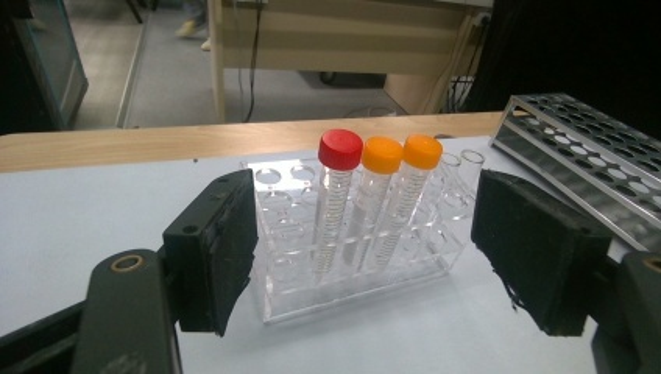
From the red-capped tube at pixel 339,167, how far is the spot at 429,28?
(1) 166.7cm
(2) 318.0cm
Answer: (1) 166.7cm
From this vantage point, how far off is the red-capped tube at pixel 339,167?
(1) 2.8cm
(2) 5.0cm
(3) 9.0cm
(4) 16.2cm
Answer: (4) 16.2cm
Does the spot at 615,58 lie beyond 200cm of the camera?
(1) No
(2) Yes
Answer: (1) No
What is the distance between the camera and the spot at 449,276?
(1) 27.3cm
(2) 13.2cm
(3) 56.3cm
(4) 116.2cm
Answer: (1) 27.3cm
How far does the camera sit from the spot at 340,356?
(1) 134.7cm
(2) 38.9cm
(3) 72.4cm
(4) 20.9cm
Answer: (4) 20.9cm
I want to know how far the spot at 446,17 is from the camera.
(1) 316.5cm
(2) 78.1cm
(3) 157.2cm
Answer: (3) 157.2cm
